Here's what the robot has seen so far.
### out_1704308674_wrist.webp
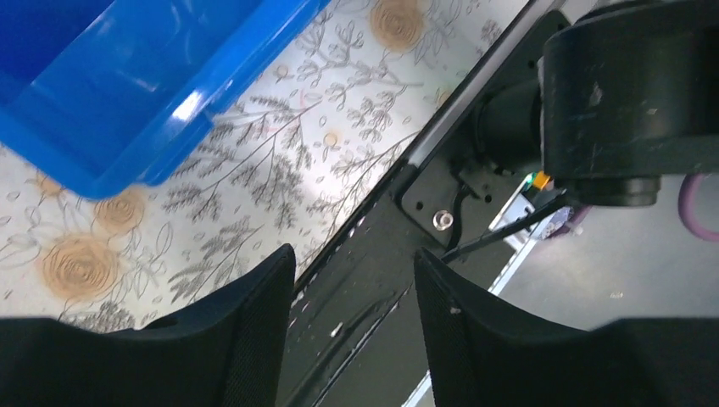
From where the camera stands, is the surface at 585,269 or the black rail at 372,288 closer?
the black rail at 372,288
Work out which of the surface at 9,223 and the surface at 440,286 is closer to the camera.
the surface at 440,286
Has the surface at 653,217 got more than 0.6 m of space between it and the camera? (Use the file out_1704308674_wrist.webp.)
no
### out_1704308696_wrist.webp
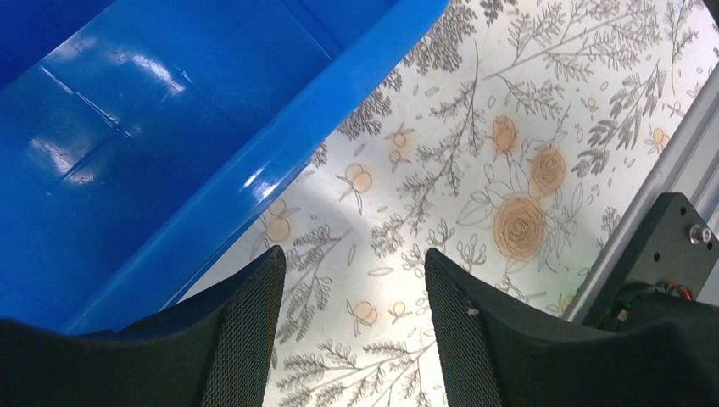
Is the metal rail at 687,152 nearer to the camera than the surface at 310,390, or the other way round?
the surface at 310,390
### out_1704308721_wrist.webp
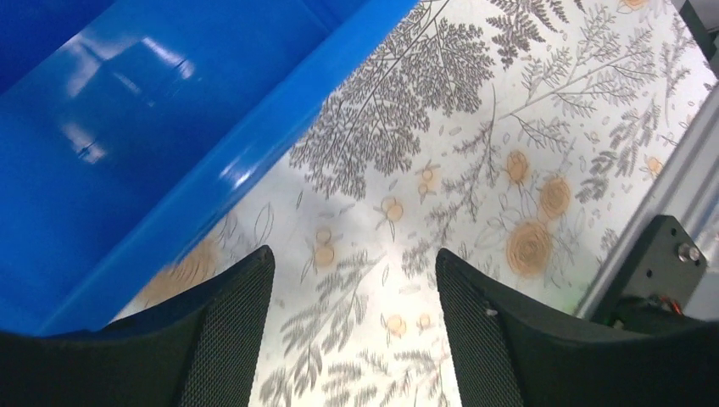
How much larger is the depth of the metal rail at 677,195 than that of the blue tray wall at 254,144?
0.187 m
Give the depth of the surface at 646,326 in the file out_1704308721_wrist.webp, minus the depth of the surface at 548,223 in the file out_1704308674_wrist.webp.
-0.056 m
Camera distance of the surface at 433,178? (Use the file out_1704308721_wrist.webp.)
0.219 m
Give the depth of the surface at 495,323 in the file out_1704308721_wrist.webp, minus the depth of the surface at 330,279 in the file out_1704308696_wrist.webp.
-0.090 m
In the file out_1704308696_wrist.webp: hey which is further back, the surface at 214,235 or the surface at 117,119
the surface at 117,119
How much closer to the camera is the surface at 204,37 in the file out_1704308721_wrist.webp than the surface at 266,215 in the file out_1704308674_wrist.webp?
0.073 m
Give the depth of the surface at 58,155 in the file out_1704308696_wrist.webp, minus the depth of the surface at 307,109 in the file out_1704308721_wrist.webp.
0.031 m
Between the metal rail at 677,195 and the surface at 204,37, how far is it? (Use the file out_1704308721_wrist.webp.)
0.362 m
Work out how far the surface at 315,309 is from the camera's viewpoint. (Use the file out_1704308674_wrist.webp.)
0.255 m
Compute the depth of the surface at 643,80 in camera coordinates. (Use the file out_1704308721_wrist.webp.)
0.276 m
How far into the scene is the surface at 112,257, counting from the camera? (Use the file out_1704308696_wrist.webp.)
0.151 m
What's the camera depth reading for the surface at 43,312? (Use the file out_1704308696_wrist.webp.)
0.144 m
